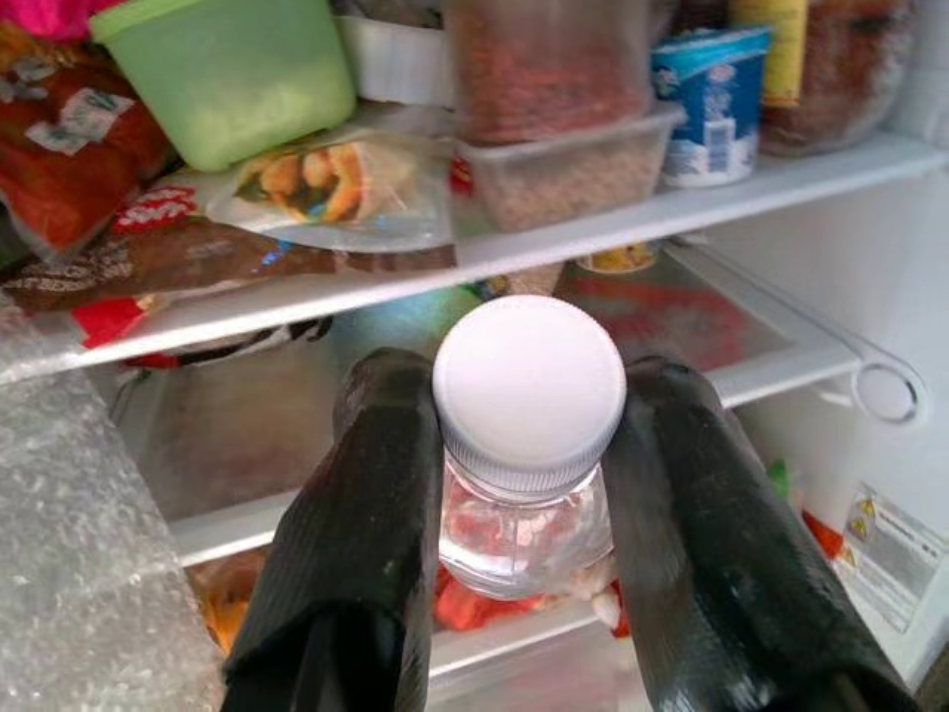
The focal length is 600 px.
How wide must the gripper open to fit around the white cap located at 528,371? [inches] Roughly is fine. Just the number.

1

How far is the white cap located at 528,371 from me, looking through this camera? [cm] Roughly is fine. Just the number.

9

